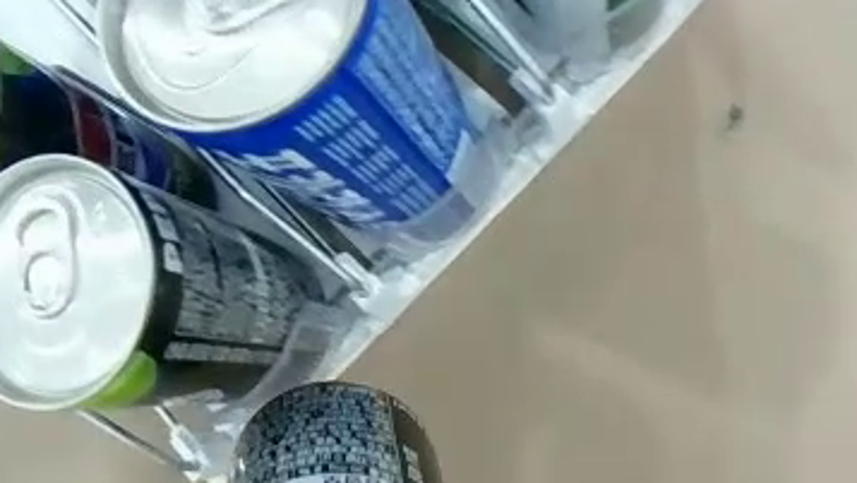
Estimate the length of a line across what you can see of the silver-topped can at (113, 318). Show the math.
Real size ~ 4.7 cm
Edges: (77, 407), (166, 194)
Size in pixels = sqrt((166 - 77)**2 + (407 - 194)**2) = 231 px
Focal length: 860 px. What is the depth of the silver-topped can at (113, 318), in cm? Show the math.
Depth = focal length * real size / size in pixels = 860 * 4.7 / 231 = 17.5 cm
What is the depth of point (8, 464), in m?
0.321
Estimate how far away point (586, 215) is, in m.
0.260
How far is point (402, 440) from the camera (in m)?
0.169
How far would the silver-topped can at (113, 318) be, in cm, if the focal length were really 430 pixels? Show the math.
Depth = focal length * real size / size in pixels = 430 * 4.7 / 231 = 8.7 cm
